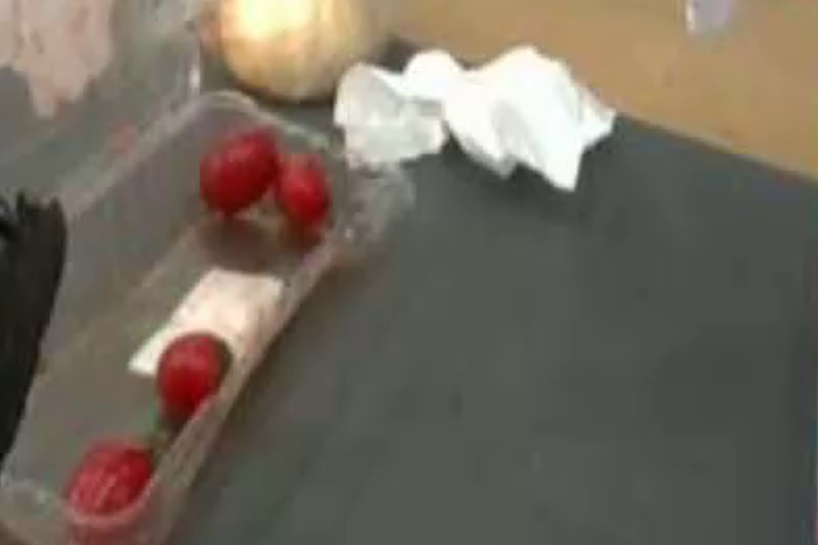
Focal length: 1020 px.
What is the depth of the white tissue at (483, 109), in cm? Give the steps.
Real size ≈ 13.8 cm
Opposite edges: (338, 91), (610, 126)
Apparent size = √((610 − 338)² + (126 − 91)²) = 274 px
Distance = focal length × real size ÷ apparent size = 1020 × 13.8 ÷ 274 = 51.4 cm
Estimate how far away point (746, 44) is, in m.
0.63
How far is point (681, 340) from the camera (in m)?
0.39
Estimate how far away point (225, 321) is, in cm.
36.1
